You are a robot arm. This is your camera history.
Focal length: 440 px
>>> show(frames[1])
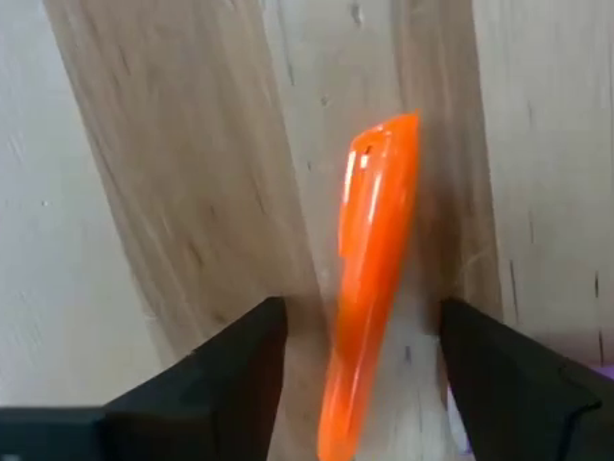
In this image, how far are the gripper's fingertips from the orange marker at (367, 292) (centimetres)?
2.1 centimeters.
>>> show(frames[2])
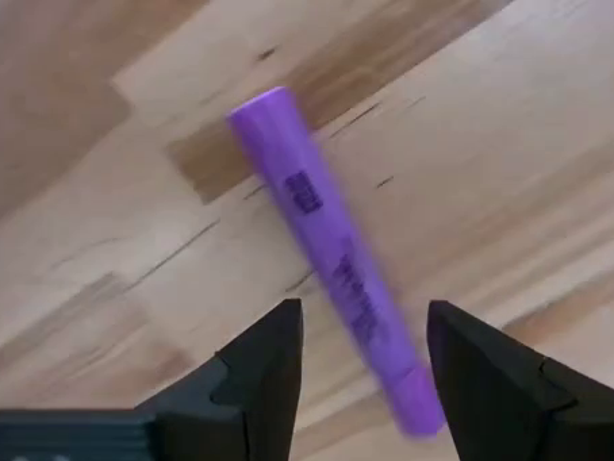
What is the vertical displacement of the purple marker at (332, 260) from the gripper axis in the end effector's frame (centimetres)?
1.0 centimeters up.
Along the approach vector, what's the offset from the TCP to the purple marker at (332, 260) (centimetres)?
2.0 centimeters.
